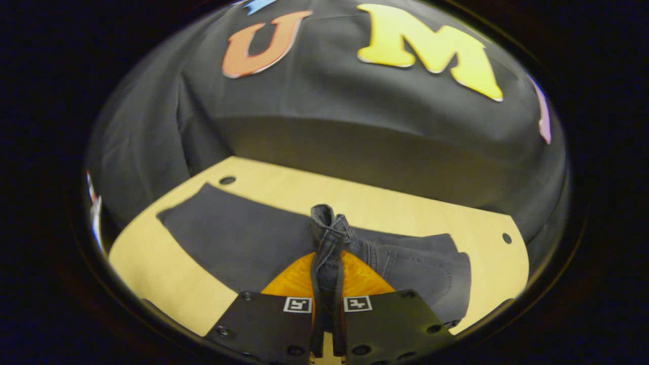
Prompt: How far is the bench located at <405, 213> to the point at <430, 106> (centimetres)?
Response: ~32.8cm

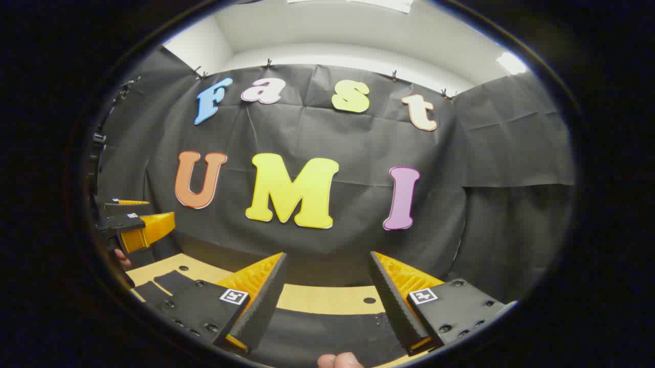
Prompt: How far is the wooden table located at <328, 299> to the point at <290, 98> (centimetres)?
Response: ~105.5cm

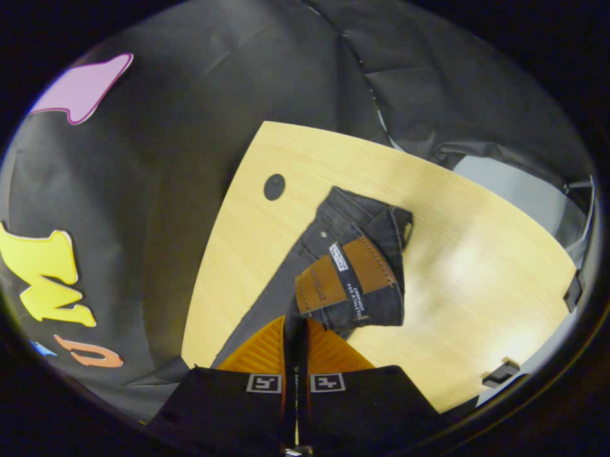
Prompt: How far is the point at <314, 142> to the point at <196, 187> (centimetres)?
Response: ~26.5cm

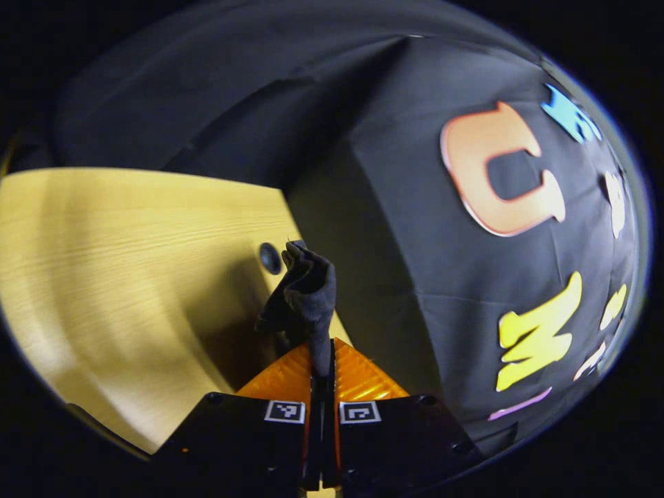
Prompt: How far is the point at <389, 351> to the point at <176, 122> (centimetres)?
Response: ~73.8cm

